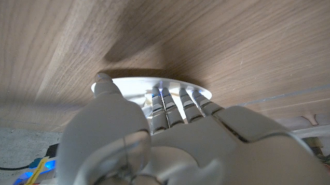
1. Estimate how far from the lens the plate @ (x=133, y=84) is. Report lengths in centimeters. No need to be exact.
approximately 17 centimeters
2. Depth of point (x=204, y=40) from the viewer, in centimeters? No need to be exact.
approximately 13 centimeters
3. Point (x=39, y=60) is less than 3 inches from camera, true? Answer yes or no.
no
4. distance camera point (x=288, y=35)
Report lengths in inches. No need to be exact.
approximately 5 inches
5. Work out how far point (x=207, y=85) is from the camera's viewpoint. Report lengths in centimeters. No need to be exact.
approximately 22 centimeters
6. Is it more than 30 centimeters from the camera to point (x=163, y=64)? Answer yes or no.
no
